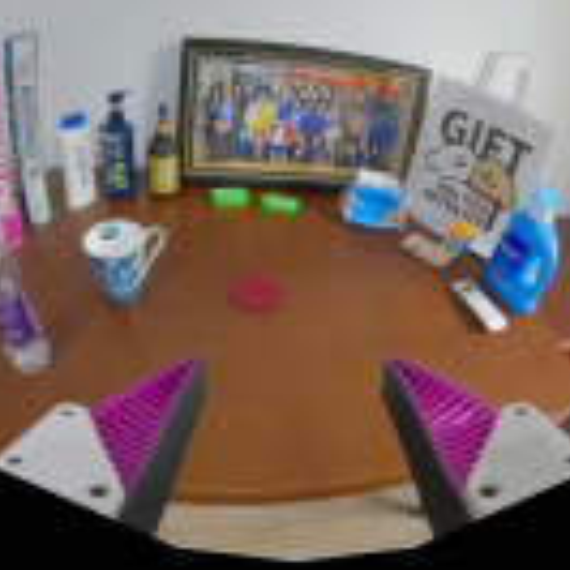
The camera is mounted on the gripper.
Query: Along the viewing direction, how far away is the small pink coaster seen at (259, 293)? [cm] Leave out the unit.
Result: 60.5
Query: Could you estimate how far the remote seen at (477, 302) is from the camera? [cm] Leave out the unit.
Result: 61.7
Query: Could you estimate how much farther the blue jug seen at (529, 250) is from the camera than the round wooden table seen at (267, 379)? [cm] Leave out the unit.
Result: 9.5
